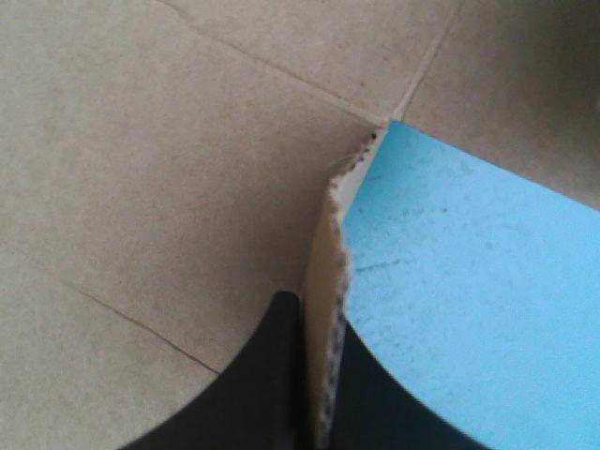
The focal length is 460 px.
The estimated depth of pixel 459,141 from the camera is 25.8 cm.
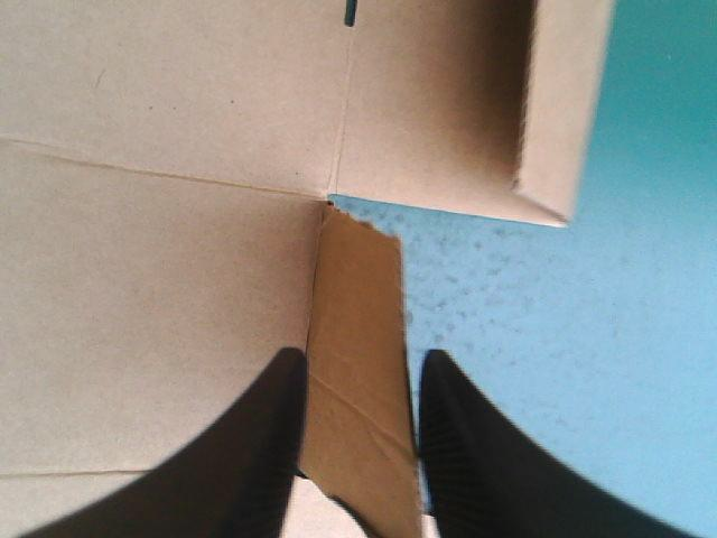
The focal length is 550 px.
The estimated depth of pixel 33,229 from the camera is 17.3 cm.
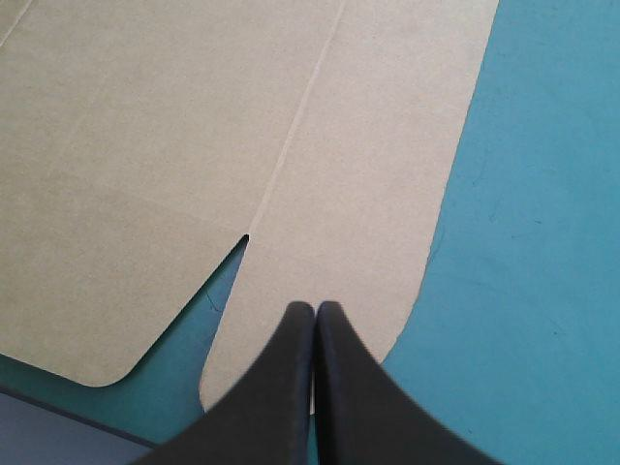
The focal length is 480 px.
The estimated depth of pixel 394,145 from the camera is 29.7 cm.
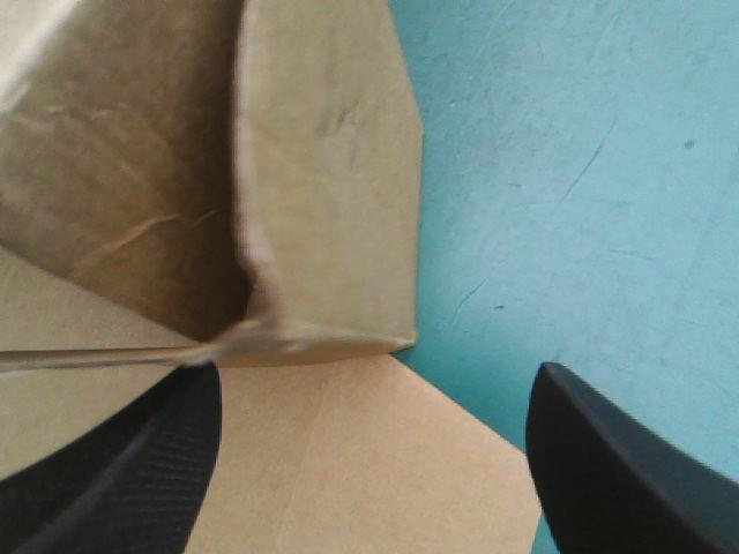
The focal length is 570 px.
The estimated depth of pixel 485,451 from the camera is 24.0 cm.
